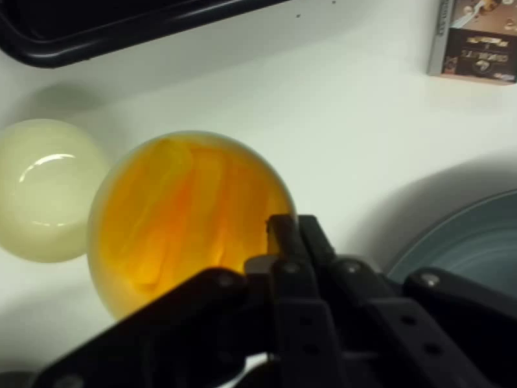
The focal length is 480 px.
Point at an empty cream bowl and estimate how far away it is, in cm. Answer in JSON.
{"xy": [43, 192], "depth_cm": 28.5}
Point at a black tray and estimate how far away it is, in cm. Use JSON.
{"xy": [175, 26], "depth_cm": 26.0}
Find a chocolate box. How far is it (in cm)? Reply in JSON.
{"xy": [490, 19], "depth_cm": 28.8}
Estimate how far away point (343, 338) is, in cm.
11.5
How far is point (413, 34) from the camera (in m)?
0.30
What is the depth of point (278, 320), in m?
0.10
